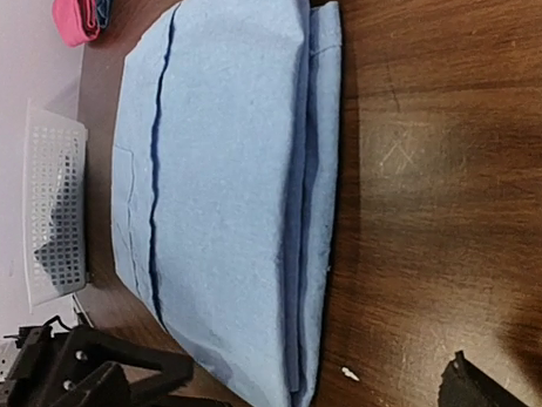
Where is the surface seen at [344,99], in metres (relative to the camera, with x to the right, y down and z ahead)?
(0.029, -0.041, 0.152)

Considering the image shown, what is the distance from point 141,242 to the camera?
25.5 cm

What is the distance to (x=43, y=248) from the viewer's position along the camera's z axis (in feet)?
1.807

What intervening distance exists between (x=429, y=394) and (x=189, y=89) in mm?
178

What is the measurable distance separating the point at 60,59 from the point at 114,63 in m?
0.413

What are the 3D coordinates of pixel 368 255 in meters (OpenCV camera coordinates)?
(0.036, 0.019, 0.144)

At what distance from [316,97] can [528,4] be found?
0.086m

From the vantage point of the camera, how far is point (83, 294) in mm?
673

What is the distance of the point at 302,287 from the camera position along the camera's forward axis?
15.8 cm

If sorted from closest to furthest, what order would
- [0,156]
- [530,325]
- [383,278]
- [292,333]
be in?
[530,325] → [383,278] → [292,333] → [0,156]

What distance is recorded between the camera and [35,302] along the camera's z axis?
539 mm

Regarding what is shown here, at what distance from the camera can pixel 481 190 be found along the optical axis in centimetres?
10.8

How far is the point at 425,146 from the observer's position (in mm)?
123

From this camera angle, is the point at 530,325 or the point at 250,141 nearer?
the point at 530,325

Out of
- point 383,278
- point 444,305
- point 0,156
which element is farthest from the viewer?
point 0,156

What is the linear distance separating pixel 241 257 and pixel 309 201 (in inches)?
1.48

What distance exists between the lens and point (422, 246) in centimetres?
12.5

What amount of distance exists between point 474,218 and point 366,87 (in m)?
0.064

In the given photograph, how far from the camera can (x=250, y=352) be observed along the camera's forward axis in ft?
0.553

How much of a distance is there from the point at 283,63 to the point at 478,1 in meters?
0.075

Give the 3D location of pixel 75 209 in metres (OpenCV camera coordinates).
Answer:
(-0.319, 0.013, 0.599)

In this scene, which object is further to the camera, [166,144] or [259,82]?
[166,144]

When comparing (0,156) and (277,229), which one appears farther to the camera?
(0,156)
